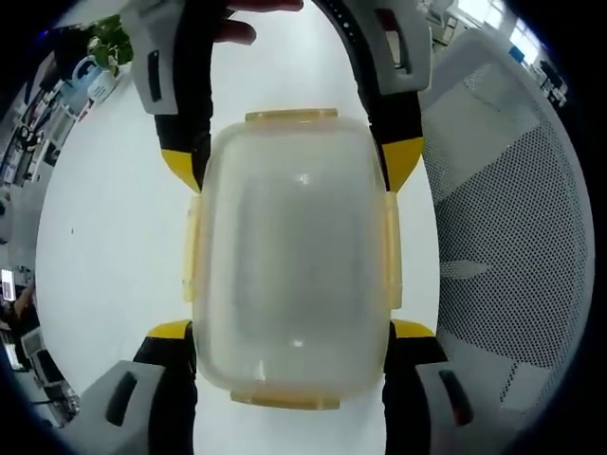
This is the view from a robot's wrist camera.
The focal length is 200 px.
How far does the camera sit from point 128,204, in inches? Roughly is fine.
approximately 8 inches
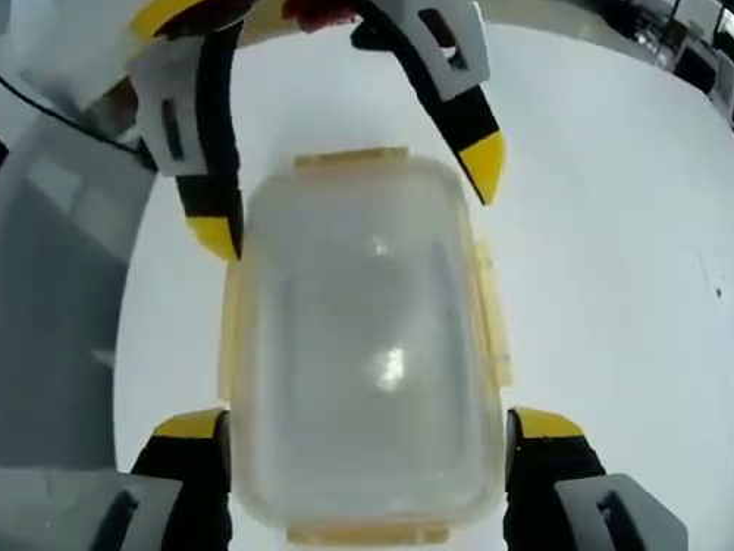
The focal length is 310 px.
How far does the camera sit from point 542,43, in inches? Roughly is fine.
approximately 13 inches
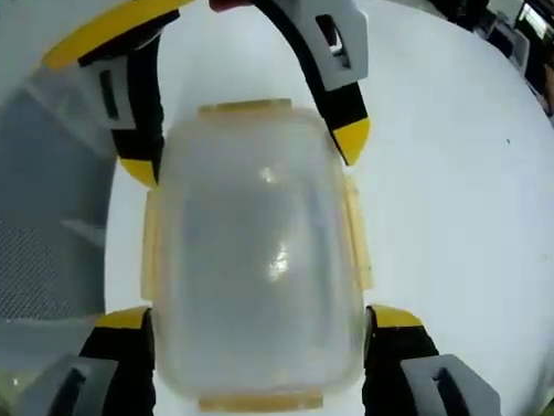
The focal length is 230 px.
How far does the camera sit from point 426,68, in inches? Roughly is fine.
approximately 11 inches
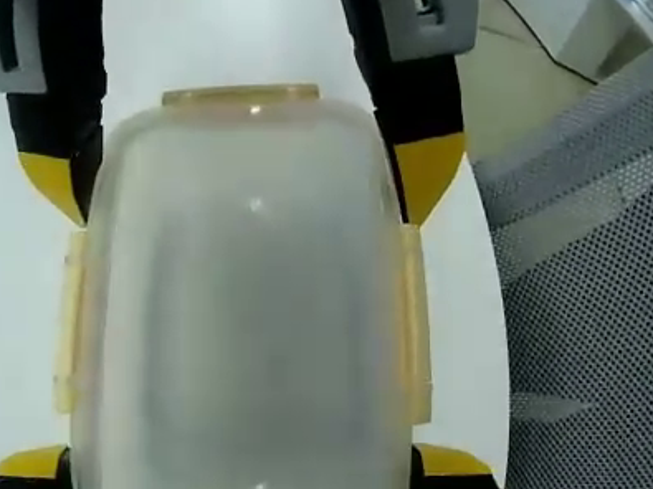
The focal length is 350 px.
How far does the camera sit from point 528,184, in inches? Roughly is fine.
approximately 8 inches
